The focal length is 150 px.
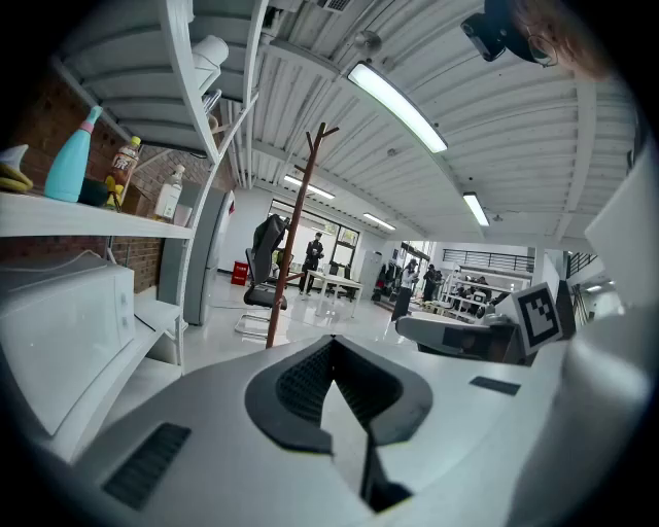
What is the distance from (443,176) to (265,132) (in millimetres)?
3003

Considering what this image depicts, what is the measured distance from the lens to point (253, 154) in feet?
9.356

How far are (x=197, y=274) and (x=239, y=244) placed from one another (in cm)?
299.8

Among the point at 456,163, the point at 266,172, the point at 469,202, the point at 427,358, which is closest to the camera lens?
the point at 427,358

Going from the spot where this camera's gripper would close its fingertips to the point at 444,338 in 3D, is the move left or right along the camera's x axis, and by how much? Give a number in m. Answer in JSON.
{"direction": "right", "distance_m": 0.106}

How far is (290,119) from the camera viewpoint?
6.018ft

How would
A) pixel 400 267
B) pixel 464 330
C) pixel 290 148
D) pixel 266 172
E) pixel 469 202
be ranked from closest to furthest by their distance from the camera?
1. pixel 464 330
2. pixel 469 202
3. pixel 290 148
4. pixel 266 172
5. pixel 400 267

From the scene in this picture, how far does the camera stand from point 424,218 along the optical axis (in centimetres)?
384.1

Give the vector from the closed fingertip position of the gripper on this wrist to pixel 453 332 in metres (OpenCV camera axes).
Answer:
(0.114, 0.018, 0.012)

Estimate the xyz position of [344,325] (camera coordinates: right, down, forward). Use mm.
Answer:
(249, 1162, 2662)

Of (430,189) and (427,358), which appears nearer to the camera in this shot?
(427,358)

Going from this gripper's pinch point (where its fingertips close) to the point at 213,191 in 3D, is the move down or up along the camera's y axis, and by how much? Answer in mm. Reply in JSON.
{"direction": "up", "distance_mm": 762}

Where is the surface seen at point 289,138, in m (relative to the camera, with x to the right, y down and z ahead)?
(-0.716, -2.168, 2.276)

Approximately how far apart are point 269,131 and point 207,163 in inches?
47.32

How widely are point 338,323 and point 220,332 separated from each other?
189.7cm

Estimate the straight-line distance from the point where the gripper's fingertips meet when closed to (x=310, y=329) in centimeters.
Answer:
232.1

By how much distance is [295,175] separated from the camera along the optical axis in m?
3.553

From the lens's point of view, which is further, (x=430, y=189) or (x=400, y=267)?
(x=400, y=267)

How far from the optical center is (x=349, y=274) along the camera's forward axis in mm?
4655

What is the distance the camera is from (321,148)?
7.896 ft

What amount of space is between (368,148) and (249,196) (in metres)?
3.424

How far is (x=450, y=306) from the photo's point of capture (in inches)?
119.77

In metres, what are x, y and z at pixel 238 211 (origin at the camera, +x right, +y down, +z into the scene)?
(-2.564, -1.387, 3.856)

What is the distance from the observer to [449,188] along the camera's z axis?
2.306 metres

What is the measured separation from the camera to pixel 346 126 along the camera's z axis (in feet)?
5.809

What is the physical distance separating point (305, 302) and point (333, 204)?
2.886 m

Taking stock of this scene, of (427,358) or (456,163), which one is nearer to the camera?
(427,358)
